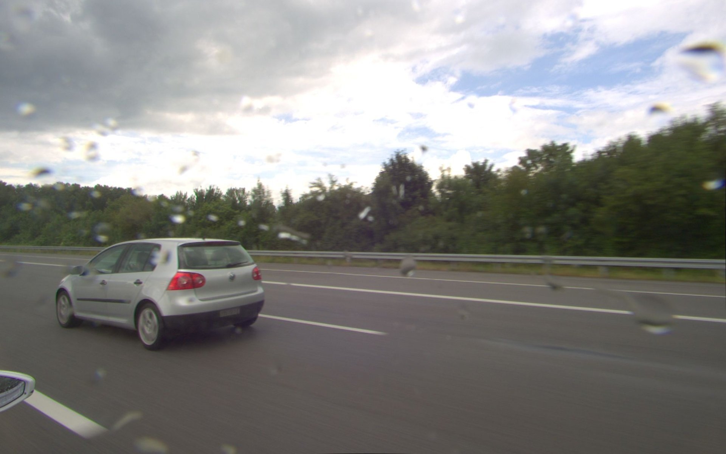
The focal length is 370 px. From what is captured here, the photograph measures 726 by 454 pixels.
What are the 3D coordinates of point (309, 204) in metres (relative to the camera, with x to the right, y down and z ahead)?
(-4.88, -2.56, 33.76)

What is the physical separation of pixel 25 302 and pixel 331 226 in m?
24.8

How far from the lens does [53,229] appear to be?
65.2m

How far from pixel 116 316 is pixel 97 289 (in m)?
0.53

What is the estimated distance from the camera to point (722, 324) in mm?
6488

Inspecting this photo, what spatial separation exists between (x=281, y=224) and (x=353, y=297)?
2733 centimetres

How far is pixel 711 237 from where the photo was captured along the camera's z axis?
19954 millimetres

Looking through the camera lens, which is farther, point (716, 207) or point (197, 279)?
point (716, 207)

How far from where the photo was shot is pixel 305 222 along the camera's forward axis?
32.4 metres

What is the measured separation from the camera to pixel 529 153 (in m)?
34.6

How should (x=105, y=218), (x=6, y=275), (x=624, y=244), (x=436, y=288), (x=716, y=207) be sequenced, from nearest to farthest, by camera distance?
(x=436, y=288), (x=6, y=275), (x=716, y=207), (x=624, y=244), (x=105, y=218)

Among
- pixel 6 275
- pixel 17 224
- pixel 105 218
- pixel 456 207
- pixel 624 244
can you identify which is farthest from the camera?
pixel 17 224

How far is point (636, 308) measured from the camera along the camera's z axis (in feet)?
25.8

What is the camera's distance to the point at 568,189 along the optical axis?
24010mm

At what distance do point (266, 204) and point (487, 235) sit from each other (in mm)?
23635

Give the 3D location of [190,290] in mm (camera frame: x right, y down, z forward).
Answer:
(-2136, 670, 4571)

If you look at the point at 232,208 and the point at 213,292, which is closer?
the point at 213,292

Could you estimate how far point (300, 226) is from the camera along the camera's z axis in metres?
33.2

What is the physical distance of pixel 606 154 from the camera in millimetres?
27486

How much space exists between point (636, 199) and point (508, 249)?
7405mm

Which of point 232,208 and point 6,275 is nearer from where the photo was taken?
point 6,275

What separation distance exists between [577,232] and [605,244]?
6.76 ft

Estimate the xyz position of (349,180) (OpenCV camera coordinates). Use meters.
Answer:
(-1.46, -5.22, 37.59)
